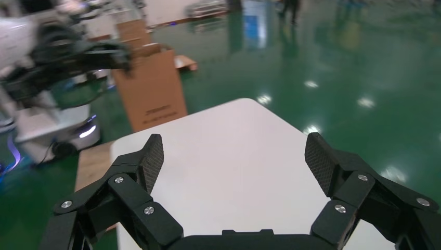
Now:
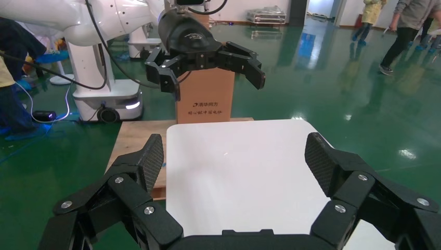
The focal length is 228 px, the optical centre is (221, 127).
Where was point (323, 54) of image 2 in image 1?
[270, 32]
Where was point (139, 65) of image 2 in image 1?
[88, 89]
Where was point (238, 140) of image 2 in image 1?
[185, 136]
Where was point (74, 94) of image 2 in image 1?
[17, 138]
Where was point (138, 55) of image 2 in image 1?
[84, 80]
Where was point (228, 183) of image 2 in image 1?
[178, 182]
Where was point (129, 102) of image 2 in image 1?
[83, 129]
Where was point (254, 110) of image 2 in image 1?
[215, 100]
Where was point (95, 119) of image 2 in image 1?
[50, 157]
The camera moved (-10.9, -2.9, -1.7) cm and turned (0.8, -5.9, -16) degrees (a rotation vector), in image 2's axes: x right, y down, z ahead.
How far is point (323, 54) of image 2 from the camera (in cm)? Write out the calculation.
Match in image 1: (270, 32)
Lens distortion: small
Without the rotation = (270, 32) rotated by (-0.8, 5.9, 16) degrees = (319, 53)
Shift in x = 319 − 323 = -4 px, too small to triangulate
Depth by eye ≈ 423.4 cm
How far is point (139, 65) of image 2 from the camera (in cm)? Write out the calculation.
Match in image 1: (88, 89)
Lens distortion: small
Without the rotation = (88, 89) rotated by (-0.8, 5.9, 16) degrees = (132, 64)
Shift in x = 132 − 139 = -7 px, too small to triangulate
Depth by eye ≈ 358.0 cm
